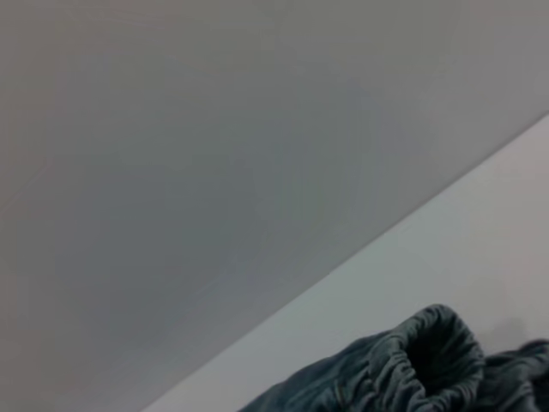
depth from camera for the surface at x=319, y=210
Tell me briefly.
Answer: Roughly 38.3cm from the viewpoint.
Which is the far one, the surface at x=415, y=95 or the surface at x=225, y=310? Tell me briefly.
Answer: The surface at x=225, y=310 is more distant.
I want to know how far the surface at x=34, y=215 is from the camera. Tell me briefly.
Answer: I'd say 36.9cm.
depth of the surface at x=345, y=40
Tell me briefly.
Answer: About 29.3cm from the camera.
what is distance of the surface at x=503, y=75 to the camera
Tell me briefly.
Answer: It's roughly 32.2cm from the lens.
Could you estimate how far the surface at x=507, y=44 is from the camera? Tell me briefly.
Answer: I'd estimate 30.8cm.
